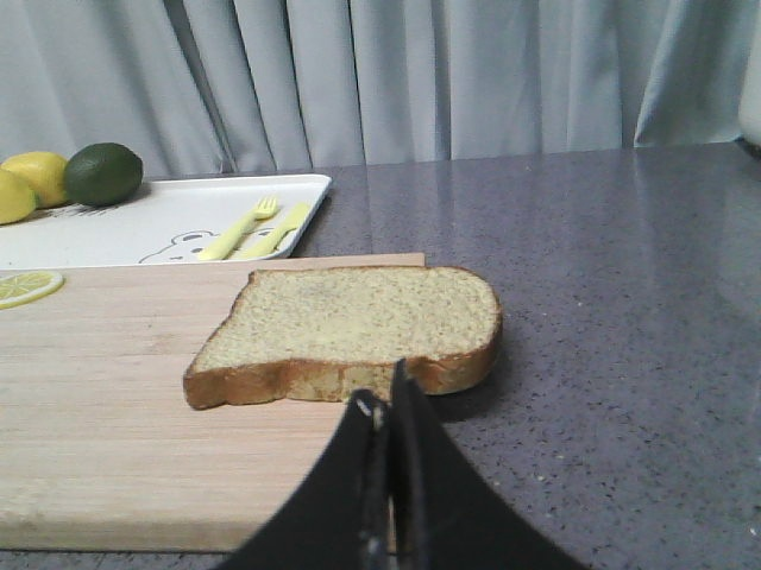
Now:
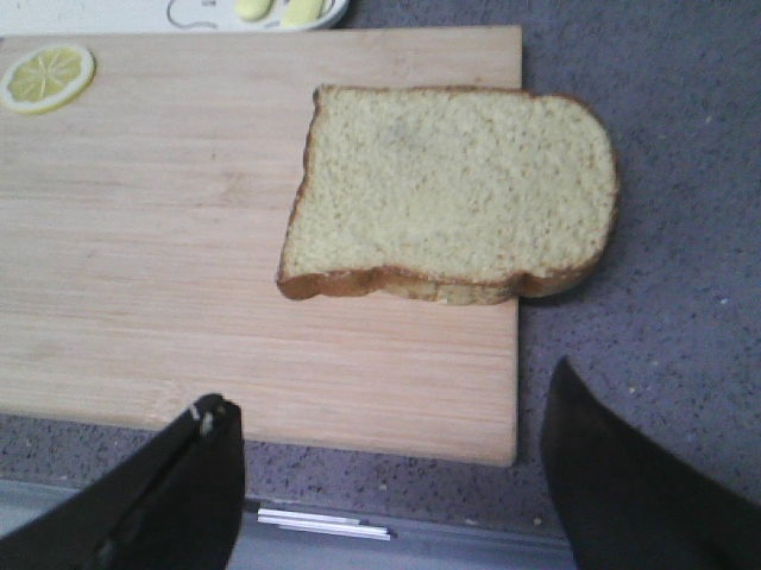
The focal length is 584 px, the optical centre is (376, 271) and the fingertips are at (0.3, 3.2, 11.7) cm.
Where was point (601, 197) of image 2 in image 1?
[485, 315]
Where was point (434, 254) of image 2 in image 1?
[339, 350]
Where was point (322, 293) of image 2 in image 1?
[229, 402]
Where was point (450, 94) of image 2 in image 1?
[362, 269]
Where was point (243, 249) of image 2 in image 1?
[157, 380]
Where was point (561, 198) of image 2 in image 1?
[452, 316]
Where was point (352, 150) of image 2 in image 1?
[276, 300]
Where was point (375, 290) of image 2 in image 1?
[282, 396]
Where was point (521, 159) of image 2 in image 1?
[419, 298]
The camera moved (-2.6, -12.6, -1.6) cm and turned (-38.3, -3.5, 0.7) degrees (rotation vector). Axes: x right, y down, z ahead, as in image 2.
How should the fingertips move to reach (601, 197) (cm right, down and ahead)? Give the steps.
In image 1: (485, 315)
Lens distortion: small
With the camera's turn undone = (485, 315) rotated by (38.3, 3.5, -0.7) degrees = (548, -128)
Parallax in y = -128 - 197 = -325 px
Pixels from centre = -128 - 271 = -399 px
Depth = (focal length × move down - pixels from centre × move ahead) / parallax = (584 × (-12.6) - (-399) × (-1.6)) / (-325) = (-7358.4 - 638.4) / (-325) = -7996.8 / (-325) = 24.6 cm
Right of the camera = (x - centre x) × depth / focal length = (601 - 376) × 24.6 / 584 = 9.5 cm
Down from the camera = (y - centre y) × depth / focal length = (197 - 271) × 24.6 / 584 = -3.1 cm
Offset = (right, down, depth) - fingertips = (9.5, -3.1, 24.6) - (0.3, 3.2, 11.7) = (9.2, -6.3, 12.9) cm
Would closing now pinch that exact spot? no
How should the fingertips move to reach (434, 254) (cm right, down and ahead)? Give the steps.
In image 1: (339, 350)
Lens distortion: small
With the camera's turn undone = (339, 350) rotated by (38.3, 3.5, -0.7) degrees = (372, -74)
Parallax in y = -74 - 254 = -328 px
Pixels from centre = -74 - 271 = -345 px
Depth = (focal length × move down - pixels from centre × move ahead) / parallax = (584 × (-12.6) - (-345) × (-1.6)) / (-328) = (-7358.4 - 552) / (-328) = -7910.4 / (-328) = 24.1 cm
Right of the camera = (x - centre x) × depth / focal length = (434 - 376) × 24.1 / 584 = 2.4 cm
Down from the camera = (y - centre y) × depth / focal length = (254 - 271) × 24.1 / 584 = -0.7 cm
Offset = (right, down, depth) - fingertips = (2.4, -0.7, 24.1) - (0.3, 3.2, 11.7) = (2.1, -3.9, 12.4) cm
Would closing now pinch that exact spot? no
